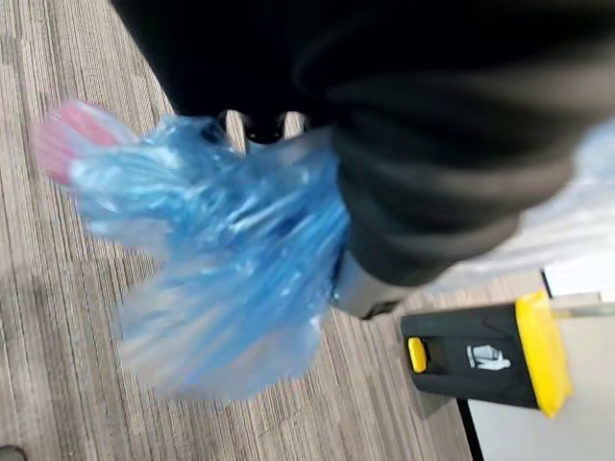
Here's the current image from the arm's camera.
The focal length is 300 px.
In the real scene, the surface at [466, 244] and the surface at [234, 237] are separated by 7.7 cm, point to point.
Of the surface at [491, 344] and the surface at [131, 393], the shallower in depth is the surface at [131, 393].
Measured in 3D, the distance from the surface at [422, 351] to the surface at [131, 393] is 93.8 cm.
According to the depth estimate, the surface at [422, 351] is 111.7 cm from the camera.
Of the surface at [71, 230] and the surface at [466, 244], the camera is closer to the surface at [466, 244].
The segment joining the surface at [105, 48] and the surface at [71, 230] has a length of 40.4 cm.
